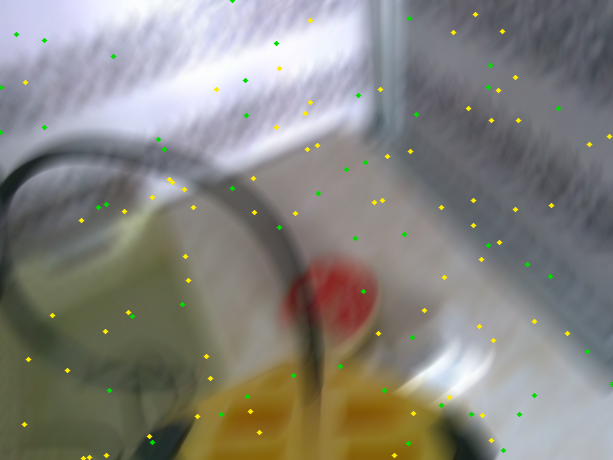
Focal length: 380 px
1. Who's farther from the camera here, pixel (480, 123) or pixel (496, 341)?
Pixel (480, 123)
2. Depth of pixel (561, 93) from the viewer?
13.2 in
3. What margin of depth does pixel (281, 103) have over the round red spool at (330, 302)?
6.7 in
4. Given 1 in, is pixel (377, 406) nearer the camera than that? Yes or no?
No
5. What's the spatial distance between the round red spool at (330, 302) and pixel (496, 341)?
6.6 in
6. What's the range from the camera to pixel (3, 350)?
15.0 in
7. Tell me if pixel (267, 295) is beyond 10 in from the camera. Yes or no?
Yes
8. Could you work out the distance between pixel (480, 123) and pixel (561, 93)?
4.5 in
